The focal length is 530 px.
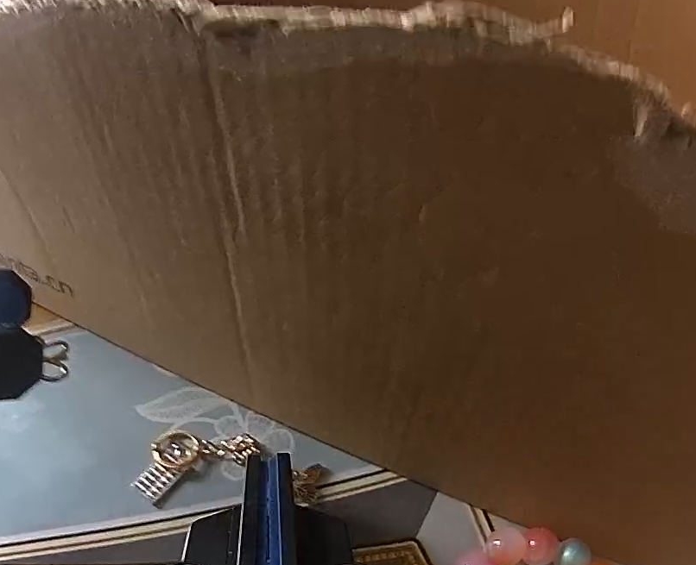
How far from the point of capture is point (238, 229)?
8.9cm

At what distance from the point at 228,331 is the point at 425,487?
0.206 ft

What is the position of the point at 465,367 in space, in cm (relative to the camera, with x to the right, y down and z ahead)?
(2.0, 1.4, 8.9)

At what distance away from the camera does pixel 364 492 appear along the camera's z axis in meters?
0.125

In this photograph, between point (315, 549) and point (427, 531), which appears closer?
point (315, 549)

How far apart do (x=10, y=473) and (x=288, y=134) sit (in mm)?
121

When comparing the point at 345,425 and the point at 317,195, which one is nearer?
the point at 317,195

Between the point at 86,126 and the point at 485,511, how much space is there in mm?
125

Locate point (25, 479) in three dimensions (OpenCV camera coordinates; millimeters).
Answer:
(-87, 52, 117)

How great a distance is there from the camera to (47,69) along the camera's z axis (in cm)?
7.8

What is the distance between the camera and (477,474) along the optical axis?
111mm

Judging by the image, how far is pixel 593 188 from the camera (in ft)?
0.186

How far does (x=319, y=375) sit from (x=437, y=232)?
5.1 centimetres

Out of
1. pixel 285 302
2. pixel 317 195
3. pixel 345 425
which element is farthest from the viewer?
pixel 345 425

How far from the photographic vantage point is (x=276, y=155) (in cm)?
7.4

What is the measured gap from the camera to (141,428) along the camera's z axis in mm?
133

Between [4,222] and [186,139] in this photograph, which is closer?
[186,139]

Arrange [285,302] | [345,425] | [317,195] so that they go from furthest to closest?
[345,425] → [285,302] → [317,195]

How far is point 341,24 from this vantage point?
0.184ft

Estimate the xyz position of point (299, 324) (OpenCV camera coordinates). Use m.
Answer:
(-0.009, 0.008, 0.102)

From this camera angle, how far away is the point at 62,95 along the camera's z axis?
8.2 centimetres

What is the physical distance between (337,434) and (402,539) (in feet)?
0.101

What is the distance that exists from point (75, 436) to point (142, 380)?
0.026 metres
